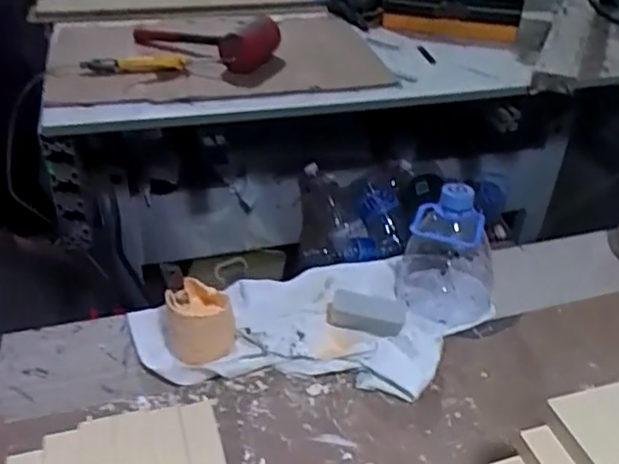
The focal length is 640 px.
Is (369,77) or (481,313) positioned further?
(369,77)

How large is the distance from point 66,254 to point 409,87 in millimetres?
1743

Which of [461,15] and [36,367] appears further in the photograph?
[461,15]

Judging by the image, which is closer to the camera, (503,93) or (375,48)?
(503,93)

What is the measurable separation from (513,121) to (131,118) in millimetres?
769

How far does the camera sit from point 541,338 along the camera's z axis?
0.63m

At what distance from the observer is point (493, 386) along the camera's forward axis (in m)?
0.59

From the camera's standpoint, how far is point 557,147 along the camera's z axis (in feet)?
5.69

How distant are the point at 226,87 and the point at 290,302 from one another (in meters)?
0.76

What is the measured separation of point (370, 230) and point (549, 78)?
0.56 meters

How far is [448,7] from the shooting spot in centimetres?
139.8

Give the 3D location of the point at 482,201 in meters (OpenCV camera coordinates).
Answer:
(0.368, -0.065, 1.362)

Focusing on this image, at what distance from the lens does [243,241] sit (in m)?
1.81

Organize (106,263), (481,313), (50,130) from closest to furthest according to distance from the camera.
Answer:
(481,313) < (50,130) < (106,263)

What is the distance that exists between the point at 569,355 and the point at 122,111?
0.88m

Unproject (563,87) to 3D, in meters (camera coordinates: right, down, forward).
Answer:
(0.469, -0.266, 1.183)

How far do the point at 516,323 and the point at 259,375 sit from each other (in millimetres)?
267

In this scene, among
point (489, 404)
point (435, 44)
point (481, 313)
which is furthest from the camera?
point (435, 44)

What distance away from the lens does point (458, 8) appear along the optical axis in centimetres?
141.4

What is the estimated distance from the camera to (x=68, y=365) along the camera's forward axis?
609mm

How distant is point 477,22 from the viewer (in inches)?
55.82

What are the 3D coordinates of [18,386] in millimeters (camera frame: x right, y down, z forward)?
(-266, 141, 586)

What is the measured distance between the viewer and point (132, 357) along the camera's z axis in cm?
61.9
